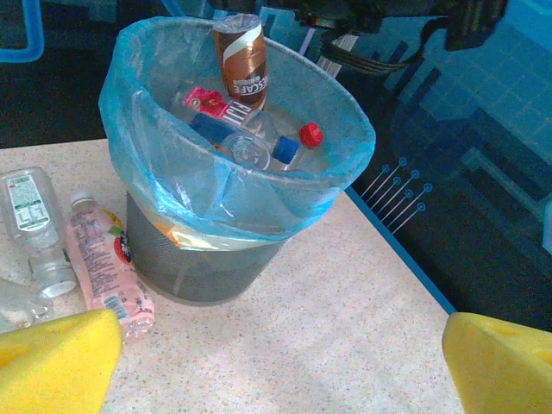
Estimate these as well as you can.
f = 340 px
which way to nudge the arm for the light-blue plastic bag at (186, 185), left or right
left
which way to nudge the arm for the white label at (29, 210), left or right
left
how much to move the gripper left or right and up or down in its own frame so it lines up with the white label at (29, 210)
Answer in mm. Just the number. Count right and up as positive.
[-301, -112]
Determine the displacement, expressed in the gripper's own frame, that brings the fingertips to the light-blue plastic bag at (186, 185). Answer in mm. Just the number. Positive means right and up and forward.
[-74, -32, 172]
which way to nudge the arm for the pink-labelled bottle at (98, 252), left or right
left
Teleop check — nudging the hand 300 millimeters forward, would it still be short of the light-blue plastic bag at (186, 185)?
No.
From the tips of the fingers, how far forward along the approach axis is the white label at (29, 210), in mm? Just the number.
278
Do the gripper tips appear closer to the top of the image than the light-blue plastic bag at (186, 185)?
No.
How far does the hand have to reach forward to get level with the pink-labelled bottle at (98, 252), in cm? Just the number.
25.7
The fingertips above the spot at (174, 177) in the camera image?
No.
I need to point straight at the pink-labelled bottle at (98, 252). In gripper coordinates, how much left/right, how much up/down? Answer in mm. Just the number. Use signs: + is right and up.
[-217, -156]
